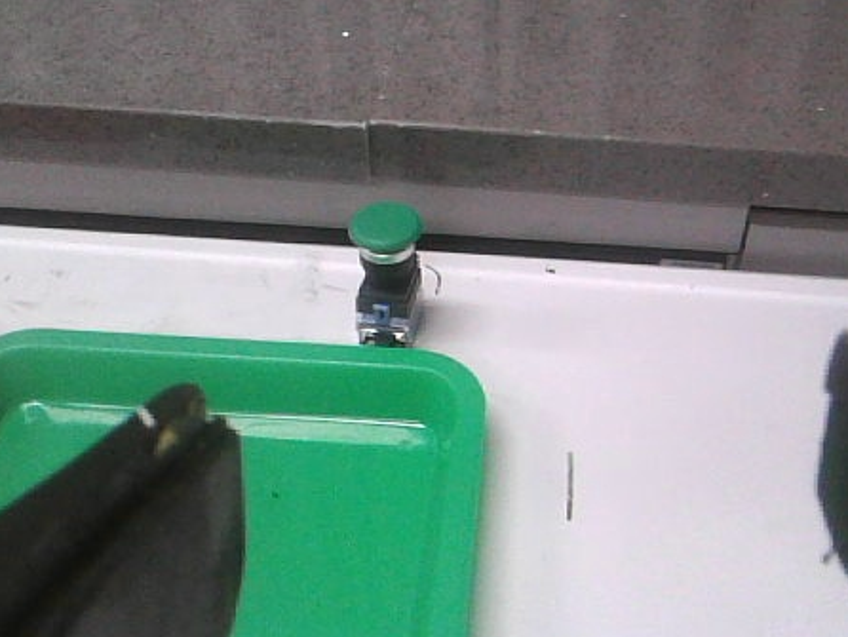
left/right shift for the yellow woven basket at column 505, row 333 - Yellow woven basket not found.
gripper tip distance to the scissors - Can't see any scissors.
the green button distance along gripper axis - 341 millimeters.
